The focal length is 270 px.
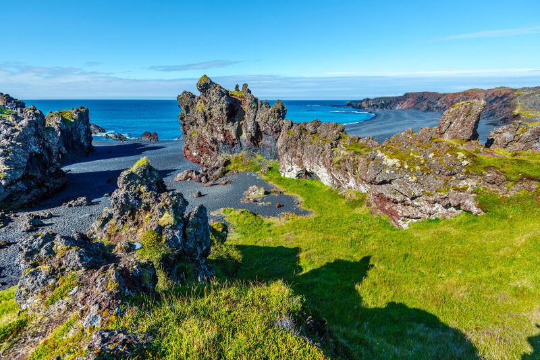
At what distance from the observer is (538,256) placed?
65.8 feet

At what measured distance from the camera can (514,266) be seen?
20.1 metres

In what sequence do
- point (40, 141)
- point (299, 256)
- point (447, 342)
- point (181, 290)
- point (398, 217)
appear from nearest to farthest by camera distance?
point (181, 290) < point (447, 342) < point (299, 256) < point (398, 217) < point (40, 141)

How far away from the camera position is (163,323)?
8195 mm

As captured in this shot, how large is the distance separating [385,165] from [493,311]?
843 inches

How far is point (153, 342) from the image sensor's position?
733cm

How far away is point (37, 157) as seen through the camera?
58.5 meters

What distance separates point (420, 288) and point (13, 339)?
74.9ft

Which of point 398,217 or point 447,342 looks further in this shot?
point 398,217

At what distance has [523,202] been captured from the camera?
83.9 feet

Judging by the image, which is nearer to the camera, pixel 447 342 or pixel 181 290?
pixel 181 290

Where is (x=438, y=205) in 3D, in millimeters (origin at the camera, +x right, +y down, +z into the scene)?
(19292, 2938, 30484)

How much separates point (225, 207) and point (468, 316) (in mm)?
39806

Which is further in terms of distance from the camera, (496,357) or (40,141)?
(40,141)

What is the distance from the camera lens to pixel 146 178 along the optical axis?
23.2 meters

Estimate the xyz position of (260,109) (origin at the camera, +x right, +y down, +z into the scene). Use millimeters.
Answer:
(-2839, -20361, 77188)

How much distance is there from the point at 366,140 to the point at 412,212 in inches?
910

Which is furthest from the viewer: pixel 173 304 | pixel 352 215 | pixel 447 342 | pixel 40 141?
pixel 40 141

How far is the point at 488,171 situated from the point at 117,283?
34.7m

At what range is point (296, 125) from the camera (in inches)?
2660

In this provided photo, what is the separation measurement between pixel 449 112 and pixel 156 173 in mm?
45343

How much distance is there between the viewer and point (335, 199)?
157ft

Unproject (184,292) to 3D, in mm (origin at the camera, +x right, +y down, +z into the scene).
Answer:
(-3457, 4563, 10773)
